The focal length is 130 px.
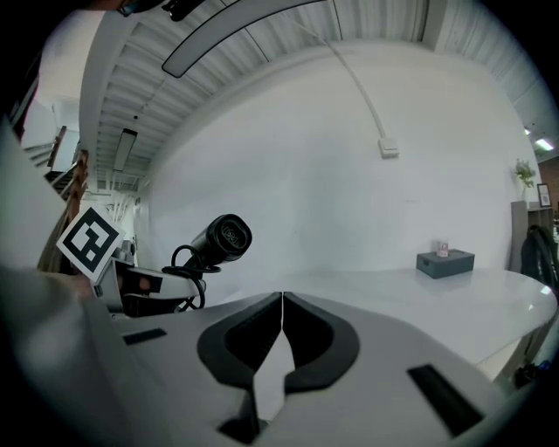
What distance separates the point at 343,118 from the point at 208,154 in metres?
1.031

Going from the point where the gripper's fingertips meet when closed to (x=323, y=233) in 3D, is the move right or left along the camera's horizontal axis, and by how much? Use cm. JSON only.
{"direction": "right", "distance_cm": 21.5}

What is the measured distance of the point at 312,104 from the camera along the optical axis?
2.030 feet

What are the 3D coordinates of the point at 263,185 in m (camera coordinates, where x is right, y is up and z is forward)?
(-0.107, 0.232, 0.754)

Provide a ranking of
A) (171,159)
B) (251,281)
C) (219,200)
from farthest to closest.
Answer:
(171,159), (219,200), (251,281)

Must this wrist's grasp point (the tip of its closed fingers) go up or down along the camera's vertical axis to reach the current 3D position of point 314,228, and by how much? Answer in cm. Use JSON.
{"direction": "up", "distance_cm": 3.6}

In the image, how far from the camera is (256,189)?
773 mm

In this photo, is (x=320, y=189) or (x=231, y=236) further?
(x=320, y=189)

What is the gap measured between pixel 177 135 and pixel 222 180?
4.132 ft

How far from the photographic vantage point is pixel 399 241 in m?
0.491

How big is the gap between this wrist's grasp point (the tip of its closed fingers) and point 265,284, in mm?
734

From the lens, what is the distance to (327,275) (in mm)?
609

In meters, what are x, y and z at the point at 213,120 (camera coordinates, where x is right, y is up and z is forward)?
(-0.625, 0.958, 0.948)

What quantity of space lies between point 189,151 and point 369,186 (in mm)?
1571

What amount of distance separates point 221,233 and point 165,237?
5.785 ft

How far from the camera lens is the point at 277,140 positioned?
0.713m

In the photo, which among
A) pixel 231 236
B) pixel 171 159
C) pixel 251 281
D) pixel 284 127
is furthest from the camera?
pixel 171 159

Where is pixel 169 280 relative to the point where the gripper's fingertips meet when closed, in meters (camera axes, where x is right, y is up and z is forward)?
(-0.127, -0.014, 0.016)

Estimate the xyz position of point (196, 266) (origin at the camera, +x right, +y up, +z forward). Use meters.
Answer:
(-0.131, -0.064, 0.176)

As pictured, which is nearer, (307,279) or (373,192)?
(373,192)

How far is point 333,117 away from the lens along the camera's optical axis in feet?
1.905

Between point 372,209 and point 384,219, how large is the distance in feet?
0.250

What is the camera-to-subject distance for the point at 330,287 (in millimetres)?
512

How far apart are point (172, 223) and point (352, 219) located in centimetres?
165.5

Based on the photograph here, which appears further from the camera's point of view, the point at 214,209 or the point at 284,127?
the point at 214,209

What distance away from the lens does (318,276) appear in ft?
2.066

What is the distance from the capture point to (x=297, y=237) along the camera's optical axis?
2.243ft
